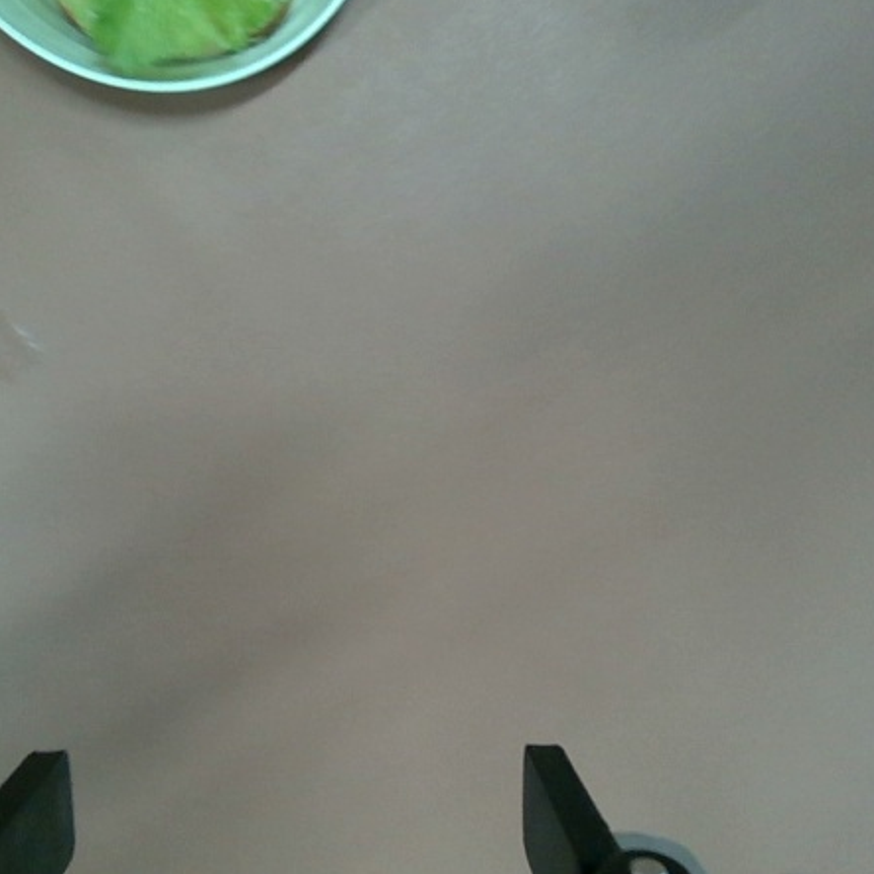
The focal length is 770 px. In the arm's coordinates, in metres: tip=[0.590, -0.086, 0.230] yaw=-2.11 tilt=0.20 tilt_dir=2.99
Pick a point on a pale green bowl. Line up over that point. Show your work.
Pale green bowl: pixel (60, 40)
Where the gripper would land: (292, 469)
Gap right in the picture ≈ -0.091 m
Gap up in the picture ≈ 0.196 m
Picture right, in the arm's axes = (cos(yaw), sin(yaw)) = (cos(-2.11), sin(-2.11)) = (-0.513, -0.858)
Picture up, in the arm's axes = (-sin(yaw), cos(yaw)) = (0.858, -0.513)
Move = gap right × picture right + gap up × picture up = -0.091 × (-0.513, -0.858) + 0.196 × (0.858, -0.513) = (0.215, -0.022) m
Goal = tip + move = (0.590, -0.086) + (0.215, -0.022) = (0.805, -0.108) m
Distance to move = √(0.215² + (-0.022)²) = 0.216 m
Lined up before the move (within 0.02 m)? 0.216 ≥ 0.02, so no
